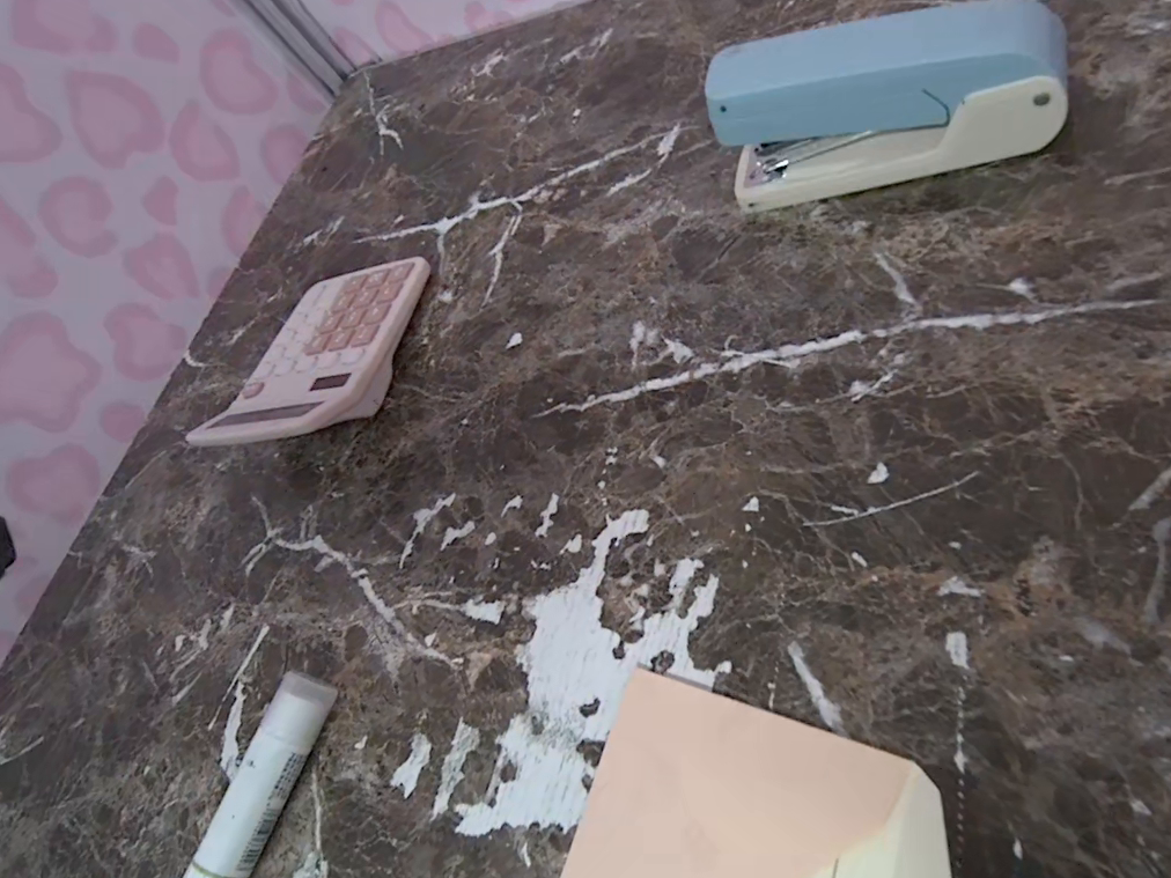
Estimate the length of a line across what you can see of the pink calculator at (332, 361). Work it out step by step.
Actual span ≈ 14.3 cm
Edges: (266, 439), (421, 258)
Span in the image = sqrt((421 - 266)^2 + (439 - 258)^2) = 238 px
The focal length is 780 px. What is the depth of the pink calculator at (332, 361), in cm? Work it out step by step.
Depth = focal length * actual span / span in the image = 780 * 14.3 / 238 = 46.9 cm
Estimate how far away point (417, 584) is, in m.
0.39
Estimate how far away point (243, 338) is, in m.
0.60
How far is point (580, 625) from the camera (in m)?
0.33
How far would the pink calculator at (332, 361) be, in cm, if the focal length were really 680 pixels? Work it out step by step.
Depth = focal length * actual span / span in the image = 680 * 14.3 / 238 = 40.9 cm
